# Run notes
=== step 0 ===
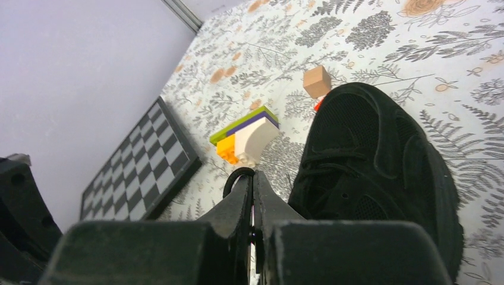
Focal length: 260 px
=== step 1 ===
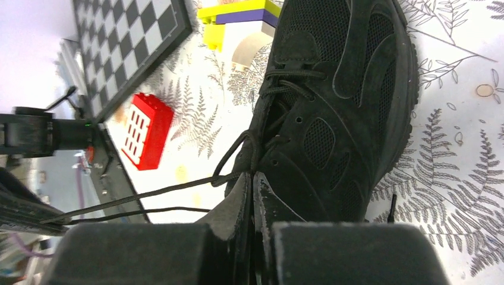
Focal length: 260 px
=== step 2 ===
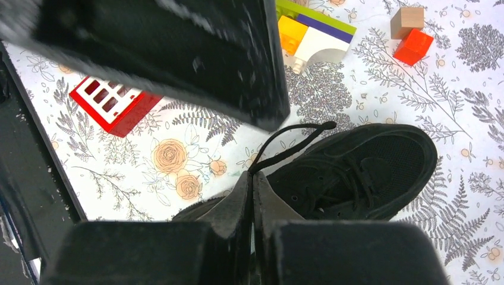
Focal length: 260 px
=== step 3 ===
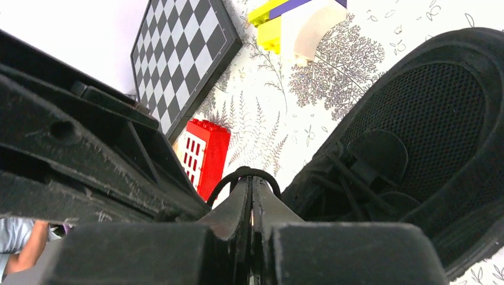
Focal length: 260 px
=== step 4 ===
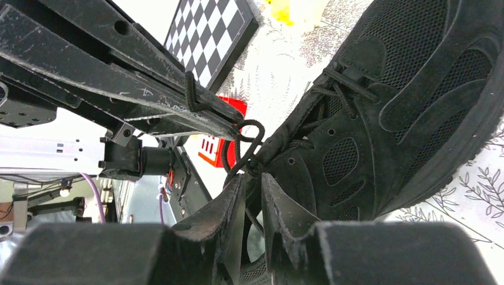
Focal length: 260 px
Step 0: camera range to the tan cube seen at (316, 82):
298 mm
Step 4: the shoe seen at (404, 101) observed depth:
142 mm
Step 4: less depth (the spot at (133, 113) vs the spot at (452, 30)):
the spot at (452, 30)
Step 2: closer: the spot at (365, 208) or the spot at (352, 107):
the spot at (365, 208)
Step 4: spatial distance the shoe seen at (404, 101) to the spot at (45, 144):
501 mm
